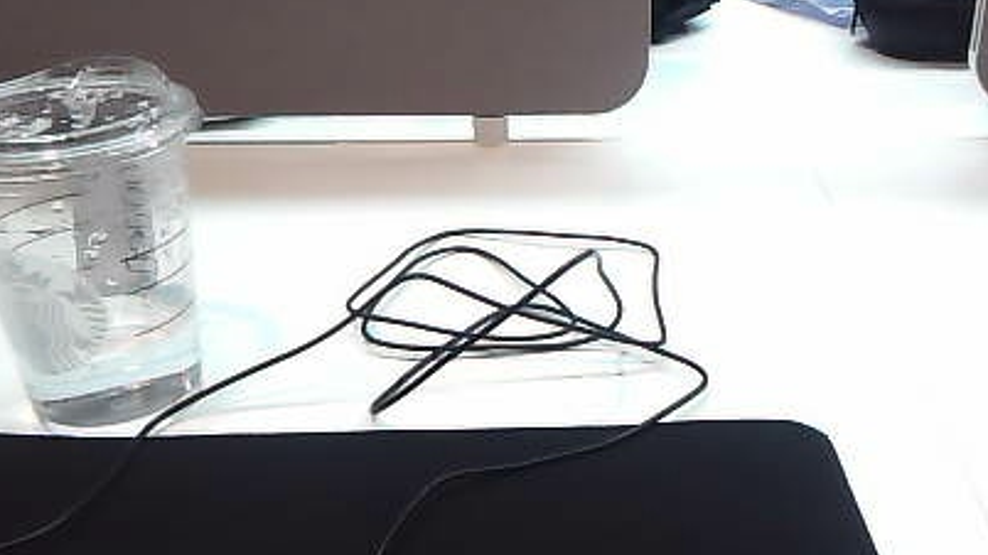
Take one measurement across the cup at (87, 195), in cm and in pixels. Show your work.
True span ≈ 13.3 cm
Opposite edges: (32, 74), (178, 394)
Span in pixels = √((178 - 32)² + (394 - 74)²) = 352 px
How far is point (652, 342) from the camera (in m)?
0.493
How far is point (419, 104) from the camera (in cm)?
70.6
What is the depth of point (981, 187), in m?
0.653
